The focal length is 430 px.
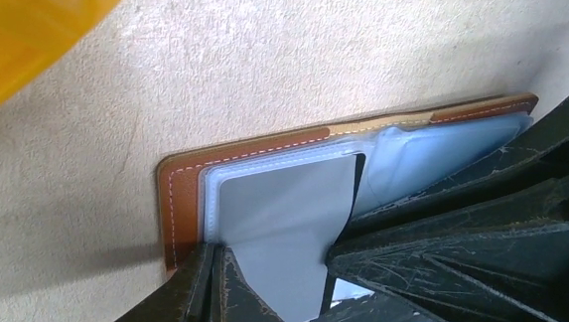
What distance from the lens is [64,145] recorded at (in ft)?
0.335

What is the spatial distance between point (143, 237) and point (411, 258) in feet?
0.316

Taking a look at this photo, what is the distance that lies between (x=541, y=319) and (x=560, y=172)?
0.171ft

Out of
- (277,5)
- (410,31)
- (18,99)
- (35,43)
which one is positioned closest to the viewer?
(35,43)

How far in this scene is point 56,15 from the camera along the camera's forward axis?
0.167ft

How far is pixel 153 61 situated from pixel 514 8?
0.129m

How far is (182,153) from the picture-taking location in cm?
12.2

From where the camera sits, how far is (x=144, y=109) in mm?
108

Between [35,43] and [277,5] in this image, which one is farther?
[277,5]

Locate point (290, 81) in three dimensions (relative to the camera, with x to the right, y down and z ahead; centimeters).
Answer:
(0.1, -2.3, 12.8)

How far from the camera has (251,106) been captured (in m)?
0.126

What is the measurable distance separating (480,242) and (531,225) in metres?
0.020

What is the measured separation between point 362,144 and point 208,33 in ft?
0.231

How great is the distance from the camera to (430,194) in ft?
0.558

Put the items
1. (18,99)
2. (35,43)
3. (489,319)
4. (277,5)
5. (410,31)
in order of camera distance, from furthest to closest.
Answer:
(489,319) → (410,31) → (277,5) → (18,99) → (35,43)

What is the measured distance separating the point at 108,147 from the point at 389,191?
11.0 centimetres

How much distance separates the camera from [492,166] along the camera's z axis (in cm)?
16.6

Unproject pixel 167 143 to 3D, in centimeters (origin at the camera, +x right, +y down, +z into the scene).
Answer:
(-3.3, -0.5, 11.8)

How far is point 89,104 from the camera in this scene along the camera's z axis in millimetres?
100

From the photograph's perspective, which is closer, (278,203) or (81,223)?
(81,223)

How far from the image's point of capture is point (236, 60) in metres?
0.114

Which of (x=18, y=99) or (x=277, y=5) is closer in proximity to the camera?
(x=18, y=99)

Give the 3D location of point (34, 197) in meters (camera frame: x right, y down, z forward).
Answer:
(-0.066, 0.009, 0.105)
